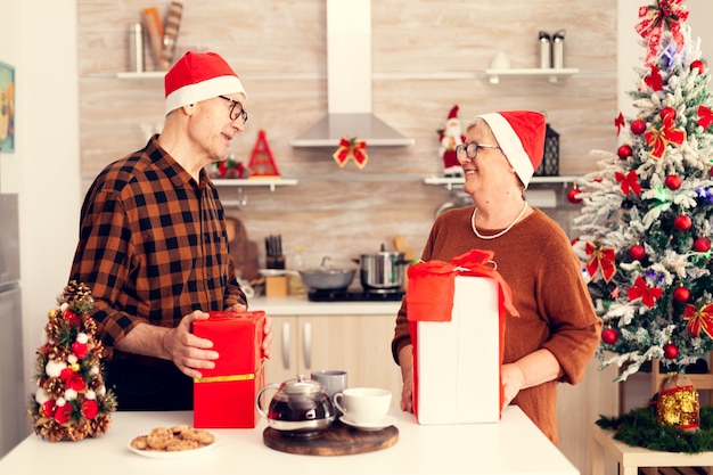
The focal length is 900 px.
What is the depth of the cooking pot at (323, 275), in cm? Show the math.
Opposite edges: (298, 273), (356, 273)
True size ≈ 27.9 cm
Size in pixels = 356 − 298 = 58 px
Depth = focal length × true size / size in pixels = 900 × 27.9 / 58 = 432.9 cm
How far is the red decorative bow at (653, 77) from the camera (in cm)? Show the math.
Opposite edges: (653, 65), (653, 90)
True size ≈ 10.5 cm
Size in pixels = 90 − 65 = 25 px
Depth = focal length × true size / size in pixels = 900 × 10.5 / 25 = 378.0 cm
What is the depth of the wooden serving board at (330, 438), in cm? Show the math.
Opposite edges: (262, 438), (398, 438)
True size ≈ 27.9 cm
Size in pixels = 398 − 262 = 136 px
Depth = focal length × true size / size in pixels = 900 × 27.9 / 136 = 184.6 cm
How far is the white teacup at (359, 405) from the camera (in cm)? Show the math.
Opposite edges: (333, 403), (391, 403)
True size ≈ 12.2 cm
Size in pixels = 391 − 333 = 58 px
Depth = focal length × true size / size in pixels = 900 × 12.2 / 58 = 189.3 cm
